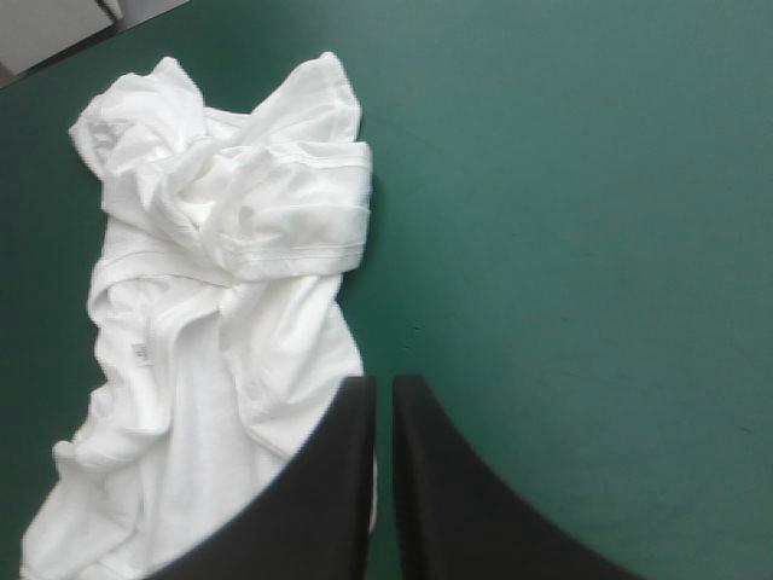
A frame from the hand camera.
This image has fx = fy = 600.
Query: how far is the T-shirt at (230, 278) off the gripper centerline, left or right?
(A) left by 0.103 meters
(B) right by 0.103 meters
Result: (A)
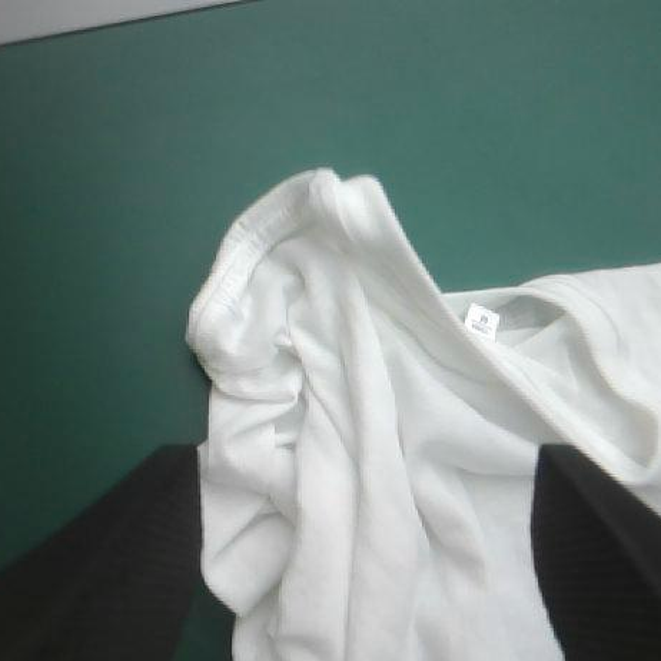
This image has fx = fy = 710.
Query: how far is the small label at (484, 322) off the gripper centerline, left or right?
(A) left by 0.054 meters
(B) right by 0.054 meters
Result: (B)
